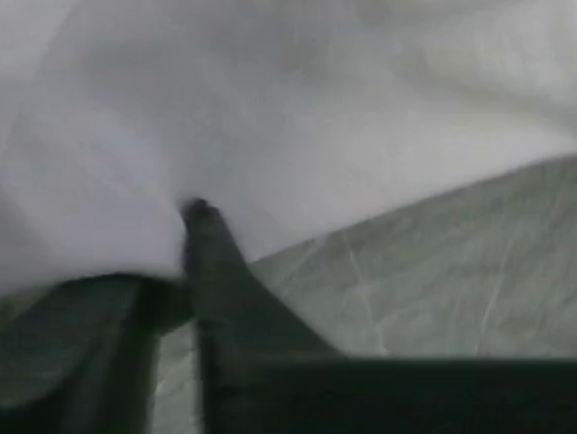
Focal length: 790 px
(1) Who is nearer to the camera, the surface at 140,325 or the surface at 235,16?
[1] the surface at 235,16 [2] the surface at 140,325
Solution: 2
(2) please estimate depth for the surface at 281,225
[1] 0.164m [2] 0.076m
Solution: 1
(3) How much is the distance from the surface at 293,335 to the surface at 281,225?
[1] 0.076m [2] 0.050m [3] 0.117m
Solution: 1
(4) closer to camera: the surface at 134,249 or the surface at 347,150?
[1] the surface at 134,249 [2] the surface at 347,150
Solution: 1
(5) What's the camera depth reading for the surface at 293,335?
[1] 0.195m [2] 0.040m [3] 0.089m
Solution: 3
(6) Give me the range from the camera to the surface at 203,154.
[1] 0.147m [2] 0.260m
Solution: 1
